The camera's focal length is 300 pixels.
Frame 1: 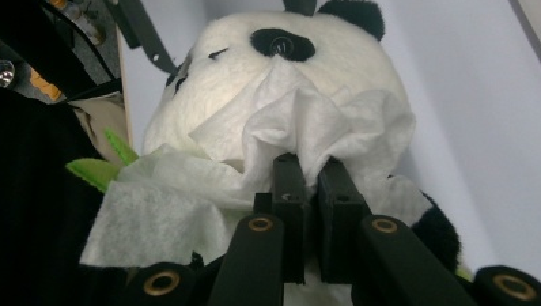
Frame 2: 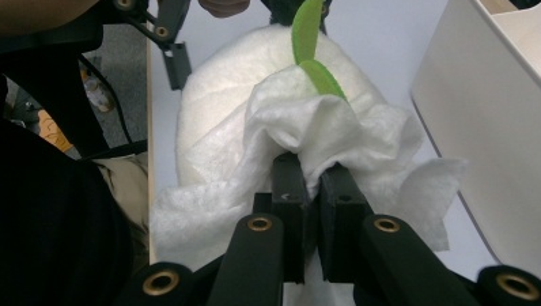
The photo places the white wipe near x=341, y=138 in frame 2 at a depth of 9.6 cm.
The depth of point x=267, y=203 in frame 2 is 8.6 cm.
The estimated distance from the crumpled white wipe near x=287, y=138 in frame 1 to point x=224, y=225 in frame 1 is 3.7 cm.
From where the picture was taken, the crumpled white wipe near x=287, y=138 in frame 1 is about 10.2 cm away.
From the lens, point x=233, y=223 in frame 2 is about 10.5 cm away.
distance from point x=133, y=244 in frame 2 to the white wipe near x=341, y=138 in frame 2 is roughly 39.5 cm
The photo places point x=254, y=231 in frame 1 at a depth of 6.8 cm.
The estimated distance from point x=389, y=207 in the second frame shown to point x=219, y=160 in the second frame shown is 6.8 cm.
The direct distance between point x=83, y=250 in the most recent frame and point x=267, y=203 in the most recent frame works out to 35.2 cm.
